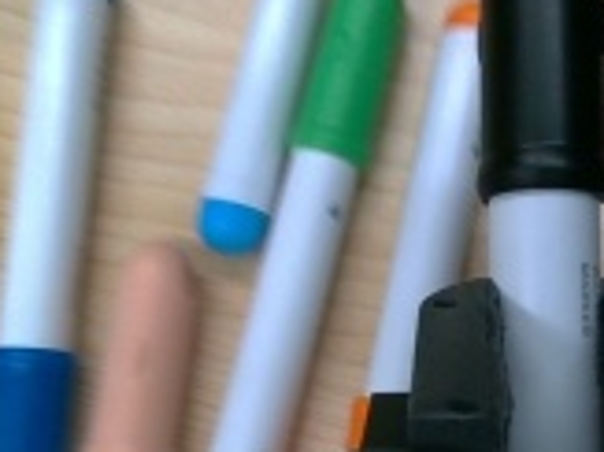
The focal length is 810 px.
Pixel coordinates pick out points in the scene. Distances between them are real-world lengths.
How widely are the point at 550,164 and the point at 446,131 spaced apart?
0.072 meters

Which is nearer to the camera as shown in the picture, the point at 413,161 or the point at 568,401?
the point at 568,401

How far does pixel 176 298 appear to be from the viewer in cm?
17.4

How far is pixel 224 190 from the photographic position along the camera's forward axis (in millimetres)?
176

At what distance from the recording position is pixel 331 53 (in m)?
0.177

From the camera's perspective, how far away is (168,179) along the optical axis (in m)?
0.194

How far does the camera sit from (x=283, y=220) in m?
0.172

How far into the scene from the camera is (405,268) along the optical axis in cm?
16.4

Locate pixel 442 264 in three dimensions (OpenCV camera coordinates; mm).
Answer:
(29, 8, 163)

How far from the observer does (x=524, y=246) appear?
99mm

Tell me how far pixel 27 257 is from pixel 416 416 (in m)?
0.127

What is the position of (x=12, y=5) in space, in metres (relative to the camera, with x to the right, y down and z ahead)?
(-0.067, -0.052, 0.215)

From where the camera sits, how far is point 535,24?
3.99 inches

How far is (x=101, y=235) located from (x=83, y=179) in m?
0.013

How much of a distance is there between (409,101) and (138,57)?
0.065m

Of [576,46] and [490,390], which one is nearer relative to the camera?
[490,390]

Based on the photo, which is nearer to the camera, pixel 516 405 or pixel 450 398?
pixel 450 398

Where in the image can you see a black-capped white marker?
[546,124]
